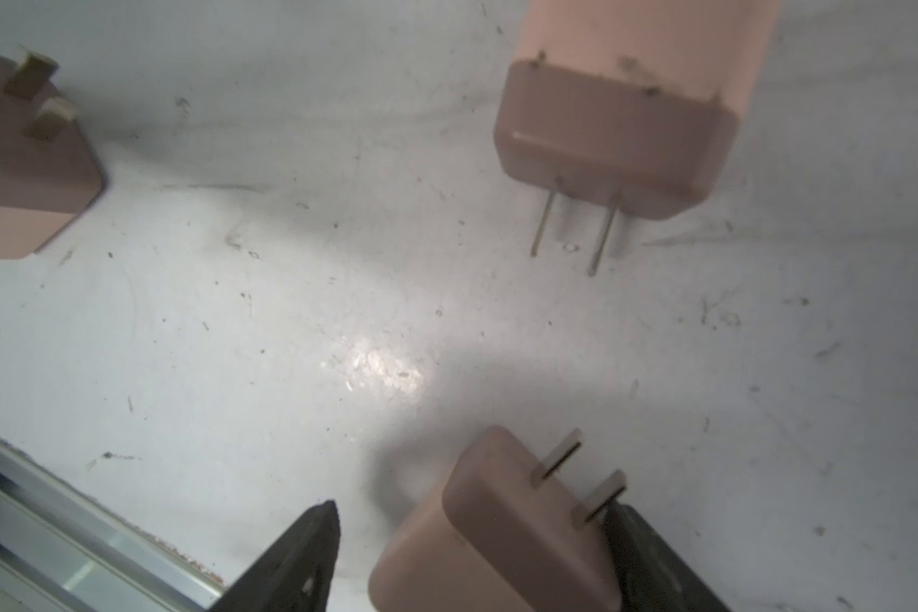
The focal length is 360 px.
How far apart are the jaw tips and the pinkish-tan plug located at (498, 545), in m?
0.021 metres

